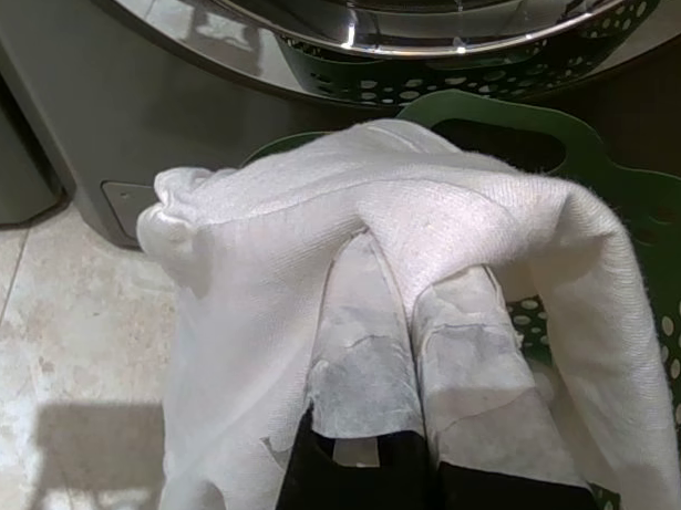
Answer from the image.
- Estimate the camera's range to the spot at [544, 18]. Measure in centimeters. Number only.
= 47.9
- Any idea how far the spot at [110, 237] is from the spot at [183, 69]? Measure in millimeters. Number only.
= 319
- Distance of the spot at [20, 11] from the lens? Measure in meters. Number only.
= 0.528
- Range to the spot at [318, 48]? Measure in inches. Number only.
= 20.2
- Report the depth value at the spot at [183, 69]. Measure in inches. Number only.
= 22.0
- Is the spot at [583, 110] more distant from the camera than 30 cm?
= yes
